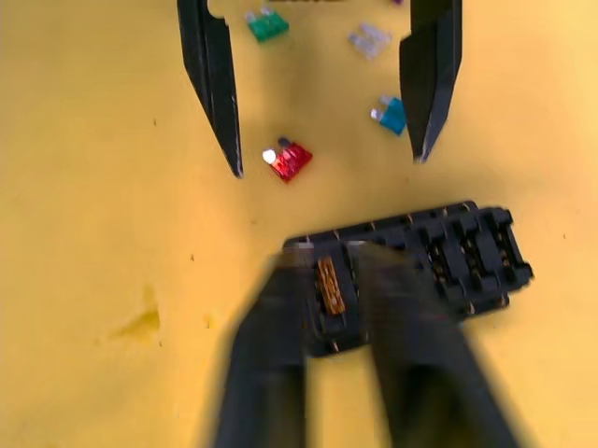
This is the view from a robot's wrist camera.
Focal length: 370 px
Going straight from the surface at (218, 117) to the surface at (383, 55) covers 0.119 m.
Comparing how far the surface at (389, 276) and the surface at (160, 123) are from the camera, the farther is the surface at (160, 123).
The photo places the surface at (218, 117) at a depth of 0.127 m.
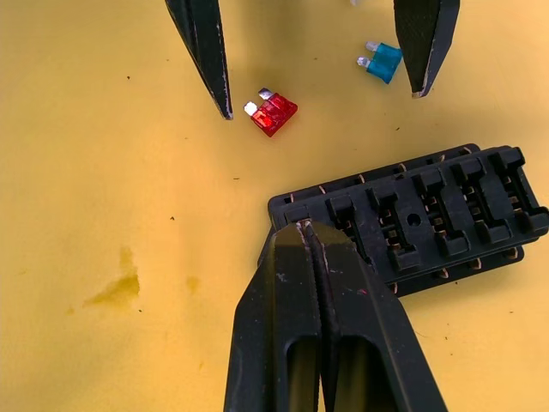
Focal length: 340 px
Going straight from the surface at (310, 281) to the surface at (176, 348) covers 0.083 m.
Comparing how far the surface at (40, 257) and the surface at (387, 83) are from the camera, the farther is the surface at (387, 83).
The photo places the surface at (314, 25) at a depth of 0.164 m.
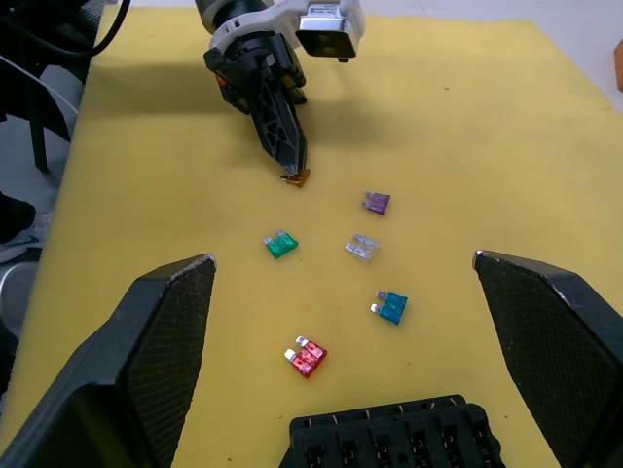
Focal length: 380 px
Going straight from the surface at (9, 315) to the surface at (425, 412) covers 0.352 m.
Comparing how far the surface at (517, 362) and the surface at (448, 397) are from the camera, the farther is the surface at (448, 397).
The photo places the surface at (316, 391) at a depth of 0.205 m.
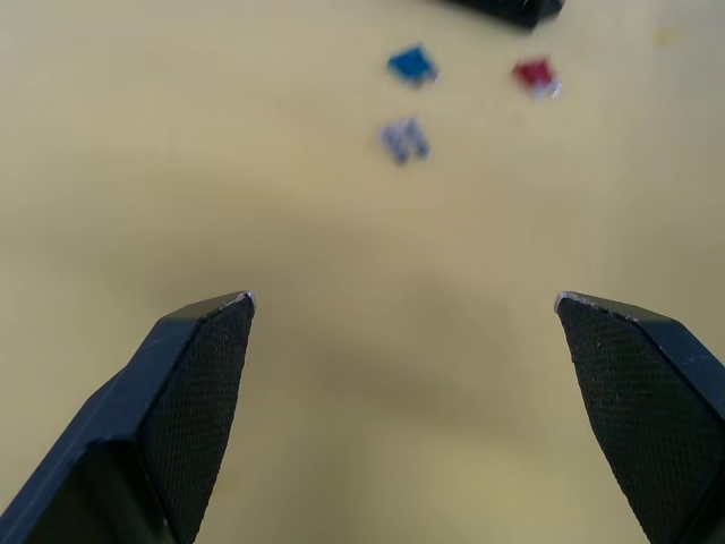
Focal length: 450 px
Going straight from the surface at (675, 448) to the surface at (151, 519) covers 0.075 m.
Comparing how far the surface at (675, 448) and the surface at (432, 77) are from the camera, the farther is the surface at (432, 77).
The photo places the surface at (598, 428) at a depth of 0.087 m.
